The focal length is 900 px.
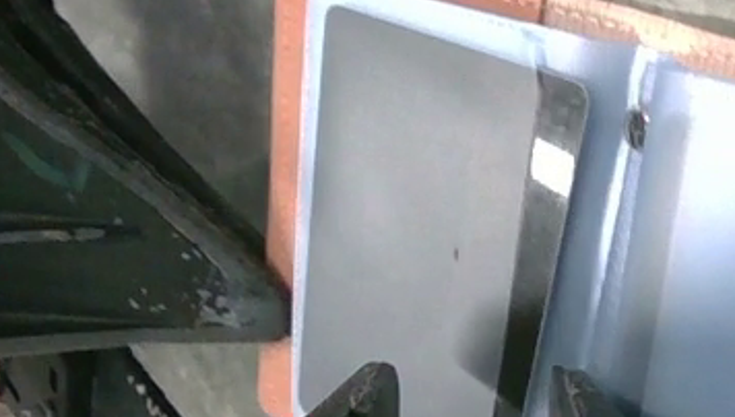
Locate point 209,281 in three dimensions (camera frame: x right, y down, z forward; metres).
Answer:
(-0.032, 0.015, 0.190)

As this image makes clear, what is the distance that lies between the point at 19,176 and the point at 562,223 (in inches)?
4.21

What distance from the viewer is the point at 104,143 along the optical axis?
0.179 meters

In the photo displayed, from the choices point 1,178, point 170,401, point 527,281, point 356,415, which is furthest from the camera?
point 170,401

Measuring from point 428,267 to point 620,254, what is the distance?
0.038 metres

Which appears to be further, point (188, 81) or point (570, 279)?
point (188, 81)

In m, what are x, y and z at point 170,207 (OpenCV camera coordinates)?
(-0.038, 0.000, 0.184)

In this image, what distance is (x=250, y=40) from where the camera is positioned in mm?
213

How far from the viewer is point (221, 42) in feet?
0.730

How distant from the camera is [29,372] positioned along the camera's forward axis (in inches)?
13.77

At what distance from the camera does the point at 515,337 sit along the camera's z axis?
0.487ft

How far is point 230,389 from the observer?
25.5 cm

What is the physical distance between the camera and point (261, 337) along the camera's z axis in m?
0.194

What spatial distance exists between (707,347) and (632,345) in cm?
1.3

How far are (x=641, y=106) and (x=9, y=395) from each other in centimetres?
32.3

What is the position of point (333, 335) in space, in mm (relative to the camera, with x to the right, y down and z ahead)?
(-6, 26, 182)

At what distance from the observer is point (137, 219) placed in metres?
0.186

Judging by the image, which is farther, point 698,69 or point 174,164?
point 174,164

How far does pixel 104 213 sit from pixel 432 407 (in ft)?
0.247

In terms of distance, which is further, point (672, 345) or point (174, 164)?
point (174, 164)

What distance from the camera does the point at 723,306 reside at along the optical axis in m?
0.119

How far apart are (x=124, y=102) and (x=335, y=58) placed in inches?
2.19

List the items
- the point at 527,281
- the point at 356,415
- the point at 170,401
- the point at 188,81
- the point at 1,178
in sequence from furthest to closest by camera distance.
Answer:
1. the point at 170,401
2. the point at 188,81
3. the point at 1,178
4. the point at 527,281
5. the point at 356,415
